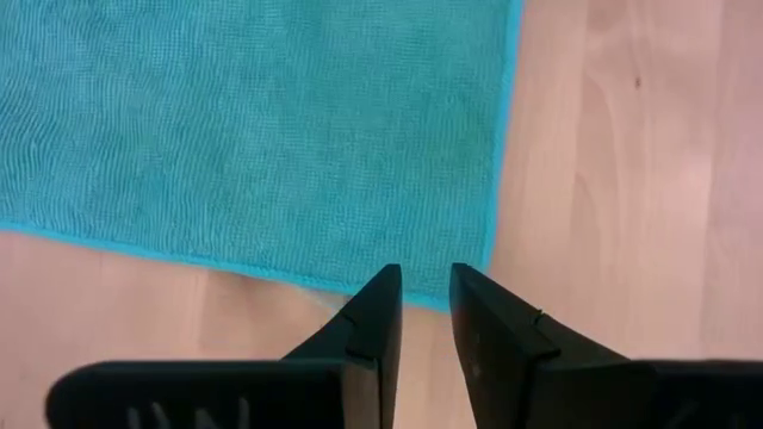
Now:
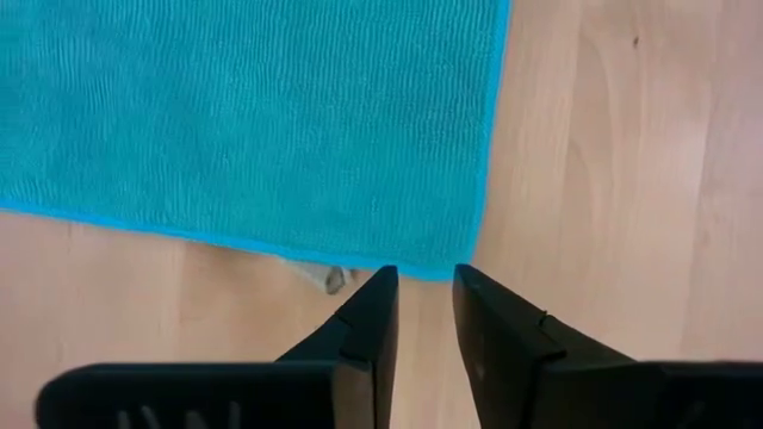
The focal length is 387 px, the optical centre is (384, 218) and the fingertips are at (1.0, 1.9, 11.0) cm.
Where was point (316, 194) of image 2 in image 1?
[333, 225]
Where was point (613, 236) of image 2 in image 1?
[622, 263]
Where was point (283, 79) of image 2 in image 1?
[303, 118]
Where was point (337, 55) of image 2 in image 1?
[354, 97]
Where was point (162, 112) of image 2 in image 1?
[192, 149]
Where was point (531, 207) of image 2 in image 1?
[540, 238]
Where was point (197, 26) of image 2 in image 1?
[225, 72]
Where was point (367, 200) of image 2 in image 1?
[382, 232]
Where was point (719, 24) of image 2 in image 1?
[718, 64]
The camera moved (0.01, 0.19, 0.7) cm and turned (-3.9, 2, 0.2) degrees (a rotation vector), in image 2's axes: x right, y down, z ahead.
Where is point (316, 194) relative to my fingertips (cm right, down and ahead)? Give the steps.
Same point in image 1: (333, 225)
Lens distortion: small
Without the rotation = (333, 225) rotated by (3.9, -2, -0.2) degrees = (319, 199)
Parallax in y = 199 - 194 = 5 px, too small to triangulate
Depth by eye ≈ 15.1 cm
Right of the camera = (x - centre x) * depth / focal length = (316 - 384) * 15.1 / 387 = -2.7 cm
Down from the camera = (y - centre y) * depth / focal length = (194 - 218) * 15.1 / 387 = -0.9 cm
Offset = (right, down, depth) - fingertips = (-2.7, -0.9, 15.1) - (1.0, 1.9, 11.0) = (-3.7, -2.8, 4.1) cm
Would closing now pinch that exact spot? no
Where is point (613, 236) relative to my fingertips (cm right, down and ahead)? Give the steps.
Same point in image 1: (622, 263)
Lens distortion: small
Without the rotation = (622, 263) rotated by (3.9, -2, -0.2) degrees = (603, 235)
Parallax in x = 603 - 613 = -10 px
Pixels from centre = 603 - 384 = 219 px
Depth = (focal length * move right - pixels from centre * move ahead) / parallax = (387 * 0.01 - 219 * 0.7) / (-10) = (3.87 - 153.3) / (-10) = -149.43 / (-10) = 14.9 cm
Right of the camera = (x - centre x) * depth / focal length = (613 - 384) * 14.9 / 387 = 8.8 cm
Down from the camera = (y - centre y) * depth / focal length = (236 - 218) * 14.9 / 387 = 0.7 cm
Offset = (right, down, depth) - fingertips = (8.8, 0.7, 14.9) - (1.0, 1.9, 11.0) = (7.8, -1.2, 3.9) cm
Would closing now pinch that exact spot? no
